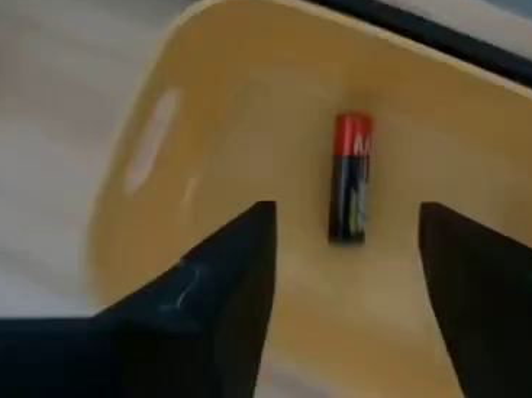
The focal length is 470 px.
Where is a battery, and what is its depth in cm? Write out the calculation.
Location: (352, 175)
Endpoints: (346, 244), (353, 113)
Size in the image = √((353 − 346)² + (244 − 113)²) = 131 px
Actual size ≈ 4.8 cm
Depth = focal length × actual size ÷ size in the image = 470 × 4.8 ÷ 131 = 17.2 cm
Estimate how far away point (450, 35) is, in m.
0.181
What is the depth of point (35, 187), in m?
0.192
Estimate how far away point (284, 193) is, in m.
0.185
